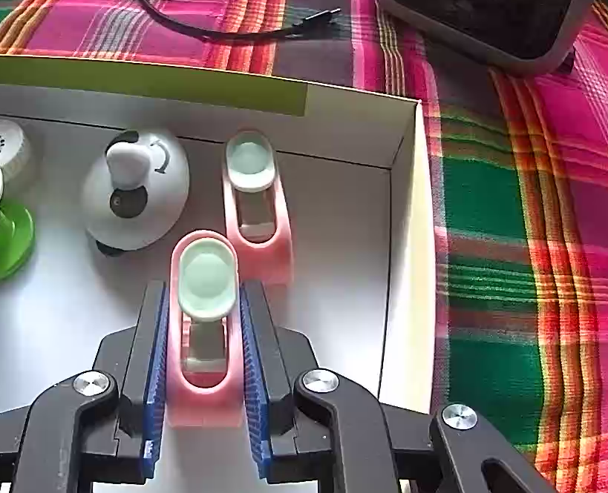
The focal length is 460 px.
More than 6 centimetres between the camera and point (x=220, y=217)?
yes
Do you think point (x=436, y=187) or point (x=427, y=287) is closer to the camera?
point (x=427, y=287)
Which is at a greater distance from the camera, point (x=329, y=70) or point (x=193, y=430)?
point (x=329, y=70)
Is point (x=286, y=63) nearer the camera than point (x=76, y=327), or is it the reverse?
point (x=76, y=327)
